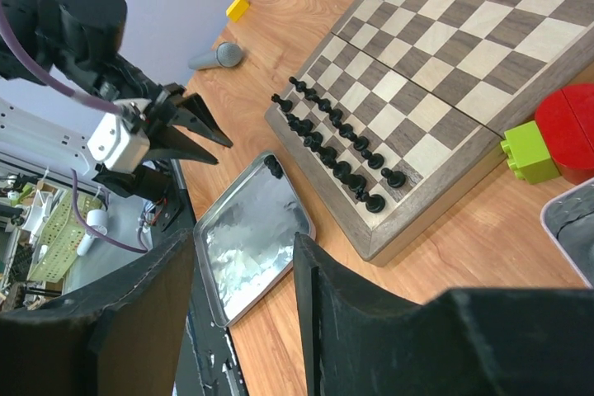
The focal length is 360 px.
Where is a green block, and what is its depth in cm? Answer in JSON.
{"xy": [530, 162], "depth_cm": 23.5}
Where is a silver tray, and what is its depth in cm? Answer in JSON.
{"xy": [246, 228], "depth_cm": 48.4}
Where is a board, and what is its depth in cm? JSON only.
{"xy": [433, 74], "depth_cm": 32.4}
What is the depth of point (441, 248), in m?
0.289
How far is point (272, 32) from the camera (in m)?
0.647
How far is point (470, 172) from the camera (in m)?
0.274
